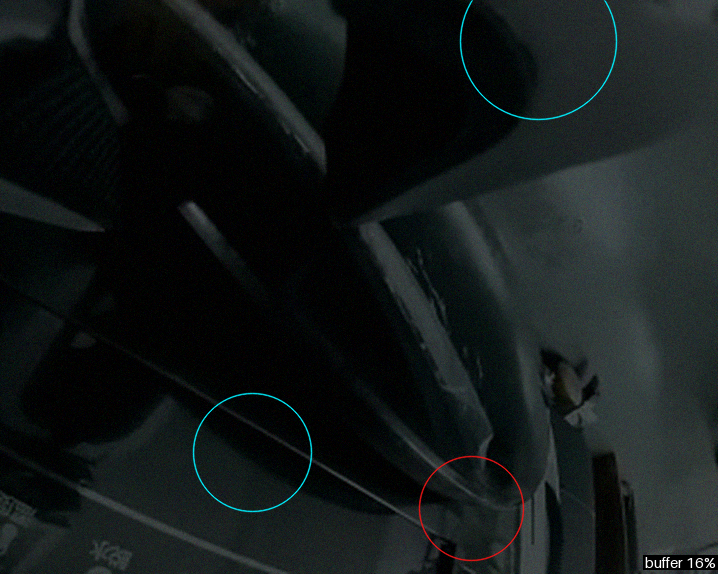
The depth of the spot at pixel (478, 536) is 19 cm.
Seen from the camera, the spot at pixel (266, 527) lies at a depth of 9 cm.
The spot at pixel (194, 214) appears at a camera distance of 9 cm.
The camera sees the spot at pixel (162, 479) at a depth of 7 cm.
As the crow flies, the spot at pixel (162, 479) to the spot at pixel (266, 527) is 4 cm.
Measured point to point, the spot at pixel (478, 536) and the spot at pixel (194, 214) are 24 cm apart.
